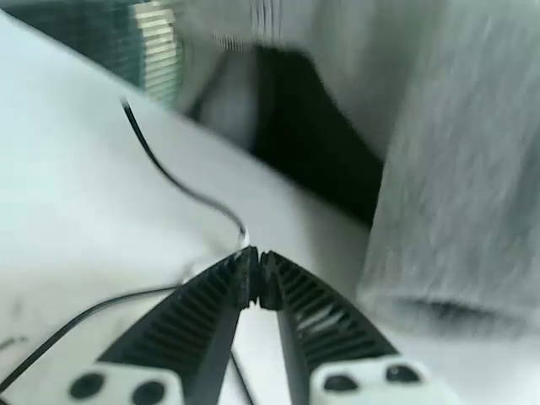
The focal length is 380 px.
| z offset the spot at [240, 113] from the spot at [207, 203] | 69 millimeters. |
| Euclidean distance the spot at [207, 203] to the spot at [487, 162] | 236 millimeters. |
| the spot at [308, 297] distance from the spot at [438, 267] | 160 millimeters. |
| the spot at [446, 146] range from camera | 227 millimeters. |
| the spot at [308, 297] z-depth | 108 millimeters. |
